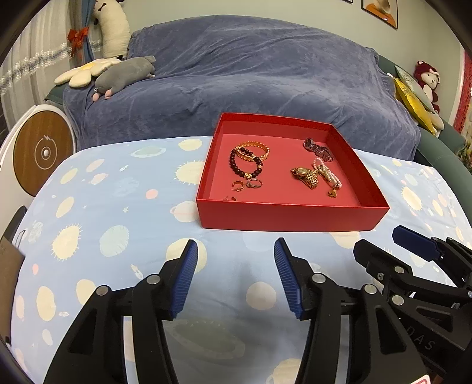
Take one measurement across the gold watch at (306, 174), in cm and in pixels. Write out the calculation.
Physical size ~ 4.2 cm
Endpoints: (296, 167), (318, 183)
Size in the image = sqrt((318 - 296)**2 + (183 - 167)**2) = 27 px
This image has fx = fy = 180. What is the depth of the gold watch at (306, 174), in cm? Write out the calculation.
Depth = focal length * physical size / size in the image = 180 * 4.2 / 27 = 28.0 cm
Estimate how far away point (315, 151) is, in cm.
33.5
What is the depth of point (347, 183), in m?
0.277
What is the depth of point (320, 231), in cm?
21.3
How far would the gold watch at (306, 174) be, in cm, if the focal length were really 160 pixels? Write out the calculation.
Depth = focal length * physical size / size in the image = 160 * 4.2 / 27 = 24.9 cm
